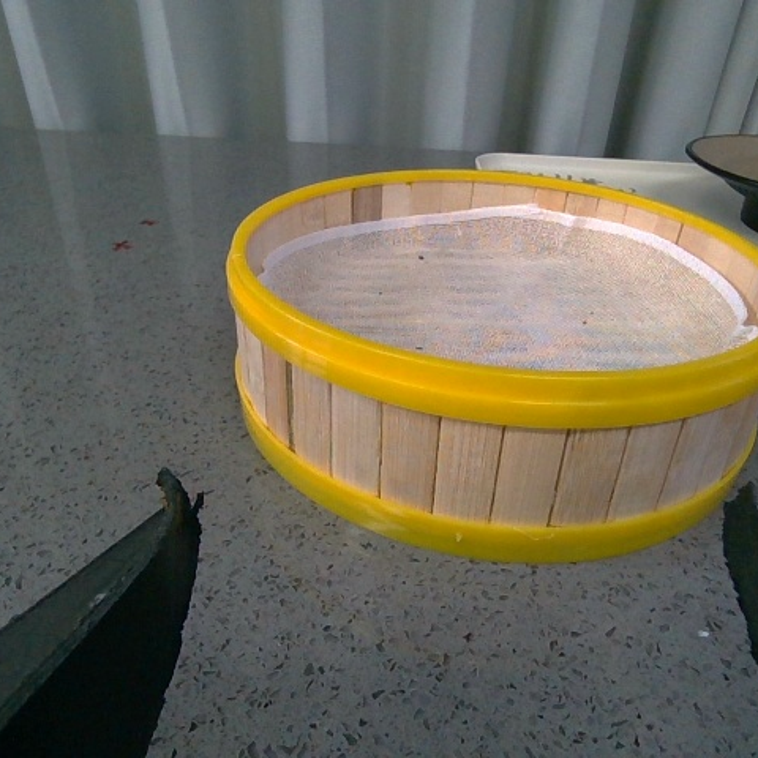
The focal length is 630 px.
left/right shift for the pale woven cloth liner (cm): 4.7 to the right
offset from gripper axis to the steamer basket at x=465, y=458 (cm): 1.0 to the right, 3.8 down
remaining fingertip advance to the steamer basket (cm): 6.8
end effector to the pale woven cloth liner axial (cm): 22.0
